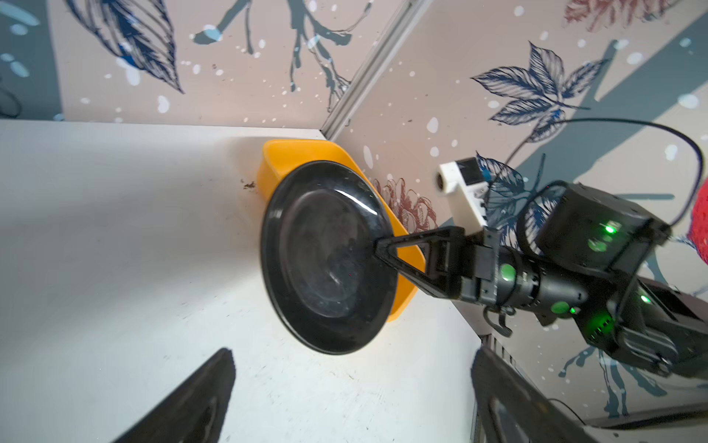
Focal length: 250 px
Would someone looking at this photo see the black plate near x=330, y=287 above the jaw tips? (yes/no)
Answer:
yes
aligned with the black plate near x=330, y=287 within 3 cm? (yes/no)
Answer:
no
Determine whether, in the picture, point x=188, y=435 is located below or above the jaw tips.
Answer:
below
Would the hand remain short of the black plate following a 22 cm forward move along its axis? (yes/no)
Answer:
no
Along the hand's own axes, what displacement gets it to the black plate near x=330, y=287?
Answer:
left: 1.7 cm, down: 5.7 cm, forward: 10.2 cm
